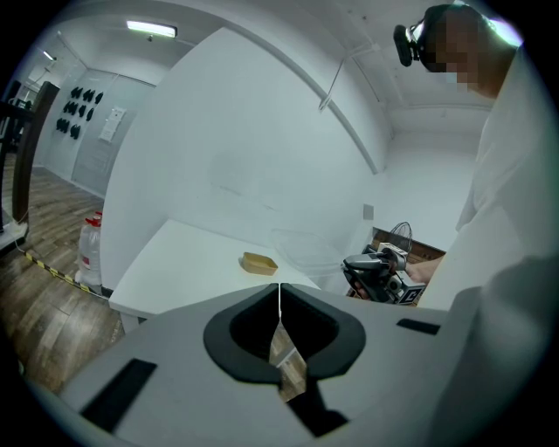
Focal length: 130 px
Prompt: Is the spot at pixel (339,129) farther from the camera than the spot at pixel (368,174), or is it the other way around? Tell me briefly.
Response: Farther: the spot at pixel (368,174)

Prompt: Depth reading at the spot at pixel (194,285)? Tell me briefly.
Response: About 323 millimeters from the camera.

Prompt: If I drew a straight line from the spot at pixel (365,265) to the spot at pixel (175,224), how long would it be? Tell me briefly.
Response: 835 millimeters

Prompt: Report the depth value at the spot at pixel (375,120). Tell me briefly.
Response: It's roughly 1215 millimeters from the lens.

